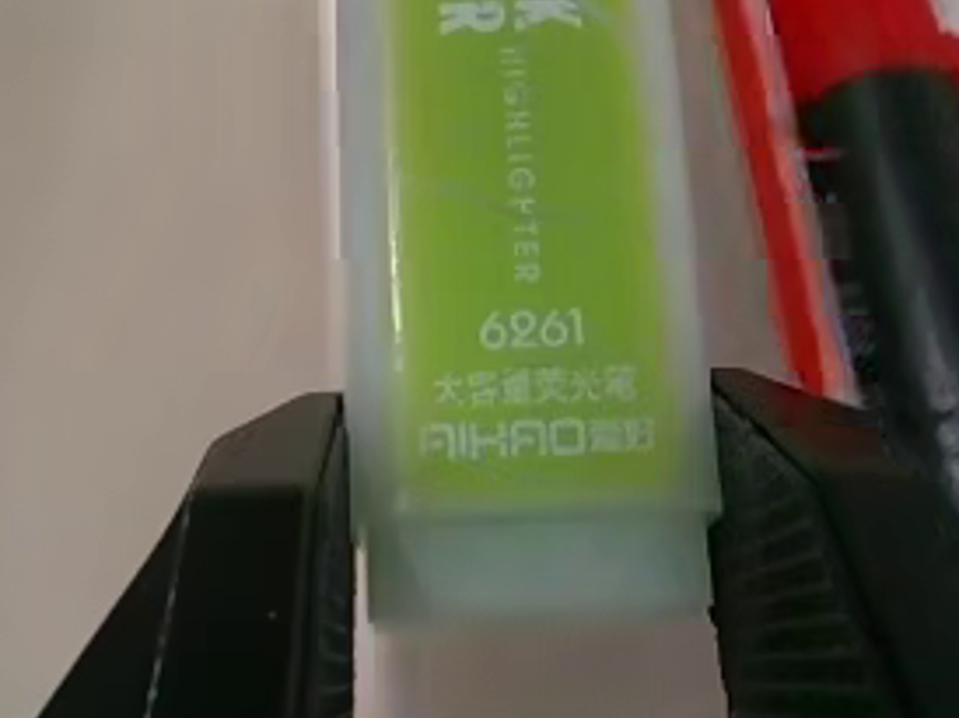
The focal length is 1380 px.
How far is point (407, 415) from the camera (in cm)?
9.0
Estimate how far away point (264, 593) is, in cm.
7.1
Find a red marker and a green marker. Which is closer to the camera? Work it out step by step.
Red marker: pixel (887, 145), depth ≈ 13.7 cm
Green marker: pixel (519, 75), depth ≈ 9.4 cm
Depths: 9.4 < 13.7
Closer to the camera: green marker
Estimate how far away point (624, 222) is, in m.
0.092
